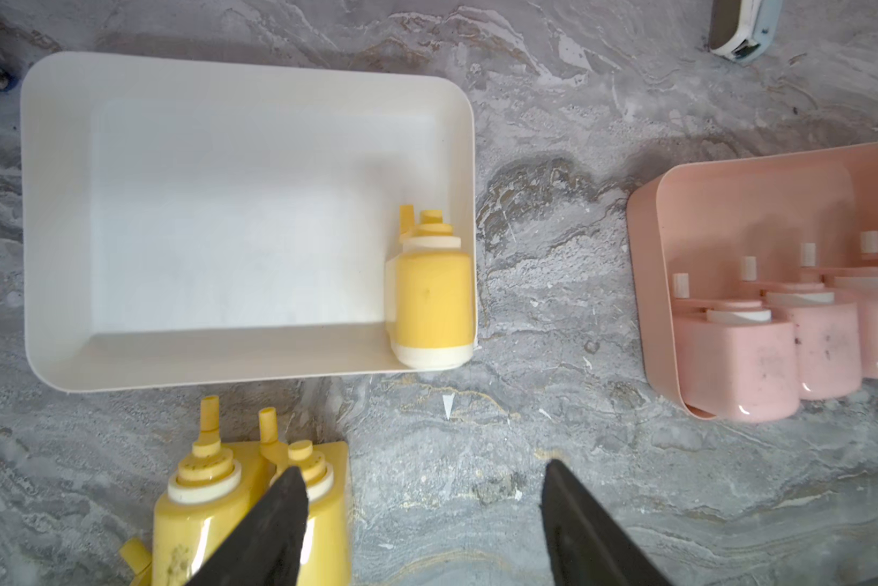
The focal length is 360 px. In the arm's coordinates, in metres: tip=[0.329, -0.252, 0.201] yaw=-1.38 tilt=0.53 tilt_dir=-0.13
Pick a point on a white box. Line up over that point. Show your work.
White box: at (247, 74)
Where the gripper would land: (384, 361)
Offset right in the image ≈ -0.087 m
Offset up in the image ≈ 0.173 m
Image right, in the arm's axes = (cos(yaw), sin(yaw)) = (cos(-1.38), sin(-1.38)) = (0.190, -0.982)
Image up, in the arm's axes = (-sin(yaw), cos(yaw)) = (0.982, 0.190)
Move = offset right × image right + offset up × image up = -0.087 × (0.190, -0.982) + 0.173 × (0.982, 0.190) = (0.153, 0.118) m
New position = tip + move = (0.329, -0.252) + (0.153, 0.118) = (0.482, -0.134) m
Distance to move = √(0.153² + 0.118²) = 0.193 m
Lined up to begin with (within 0.02 m)? 0.193 ≥ 0.02, so no
